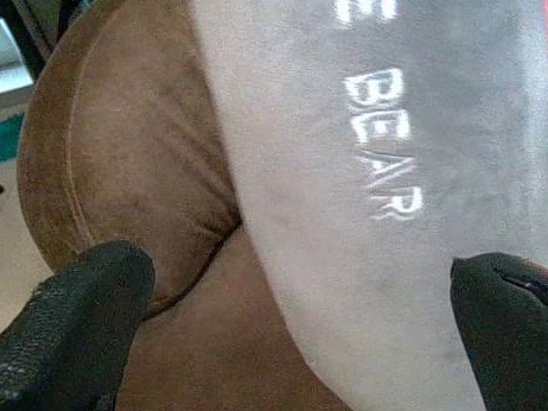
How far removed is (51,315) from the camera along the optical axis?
0.215 ft

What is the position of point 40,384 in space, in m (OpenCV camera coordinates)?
(-0.030, 0.023, 0.060)

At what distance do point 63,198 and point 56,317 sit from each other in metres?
0.497

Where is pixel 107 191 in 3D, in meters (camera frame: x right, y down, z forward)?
(-0.186, -0.015, 0.536)

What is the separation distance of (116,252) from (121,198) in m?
0.479

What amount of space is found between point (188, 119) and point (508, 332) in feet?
1.868

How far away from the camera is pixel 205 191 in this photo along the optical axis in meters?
0.644

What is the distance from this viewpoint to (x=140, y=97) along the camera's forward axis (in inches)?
22.74

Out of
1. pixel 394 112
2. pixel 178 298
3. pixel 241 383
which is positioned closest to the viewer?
pixel 394 112

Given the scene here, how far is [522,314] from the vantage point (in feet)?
0.251

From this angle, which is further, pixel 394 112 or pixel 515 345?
pixel 394 112

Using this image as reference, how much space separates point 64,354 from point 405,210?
0.539ft

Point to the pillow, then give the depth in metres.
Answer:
(394, 149), 0.192 metres

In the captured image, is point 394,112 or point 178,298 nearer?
point 394,112

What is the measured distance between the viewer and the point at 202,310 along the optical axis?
600 millimetres

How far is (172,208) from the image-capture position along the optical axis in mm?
602

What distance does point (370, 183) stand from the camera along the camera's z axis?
0.667 ft

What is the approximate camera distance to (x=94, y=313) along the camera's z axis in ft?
0.226
